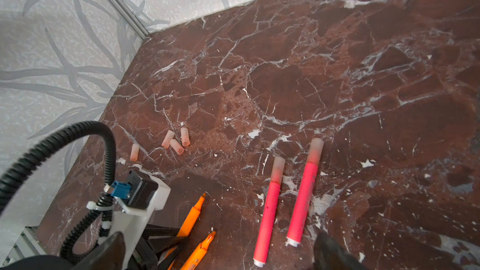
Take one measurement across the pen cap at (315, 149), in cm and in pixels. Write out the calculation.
Actual size: about 3.4 cm
Endpoints: (312, 162), (318, 138)
Size in pixels = sqrt((318 - 312)^2 + (162 - 138)^2) = 25 px
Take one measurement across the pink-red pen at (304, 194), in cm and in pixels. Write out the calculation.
Actual size: about 13.4 cm
Endpoints: (292, 245), (319, 138)
Size in pixels = sqrt((319 - 292)^2 + (245 - 138)^2) = 110 px
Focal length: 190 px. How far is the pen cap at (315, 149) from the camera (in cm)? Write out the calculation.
Depth = focal length * actual size / size in pixels = 190 * 3.4 / 25 = 25.8 cm
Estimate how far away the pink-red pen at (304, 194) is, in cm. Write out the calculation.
Depth = focal length * actual size / size in pixels = 190 * 13.4 / 110 = 23.1 cm
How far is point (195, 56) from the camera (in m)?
0.522
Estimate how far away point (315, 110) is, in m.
0.294
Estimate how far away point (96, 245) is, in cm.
20.1
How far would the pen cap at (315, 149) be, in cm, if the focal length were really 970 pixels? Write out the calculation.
Depth = focal length * actual size / size in pixels = 970 * 3.4 / 25 = 131.9 cm
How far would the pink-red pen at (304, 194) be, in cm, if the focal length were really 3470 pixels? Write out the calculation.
Depth = focal length * actual size / size in pixels = 3470 * 13.4 / 110 = 422.7 cm
